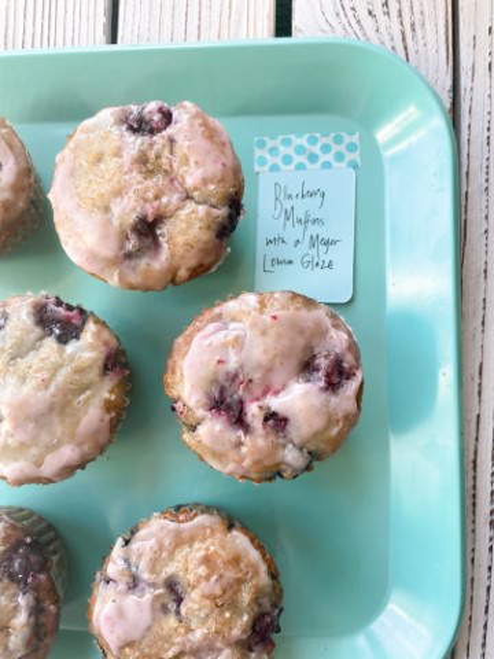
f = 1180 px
> Depth of the dark berry piece at [327, 371] from the viewer? No need to be exact.
about 42 cm
> Depth of the handwritten note card at [306, 232] from the viewer? No need to be exact.
about 47 cm
> Depth of the glazed muffin at [147, 194] from the viewer? No need to be exact.
about 43 cm
> Depth of the blue polka dot tape at [306, 151] from the viewer? No need to be exact.
about 48 cm
> Depth of the spot at pixel [394, 10] from the viewer? No need to be exact.
about 48 cm
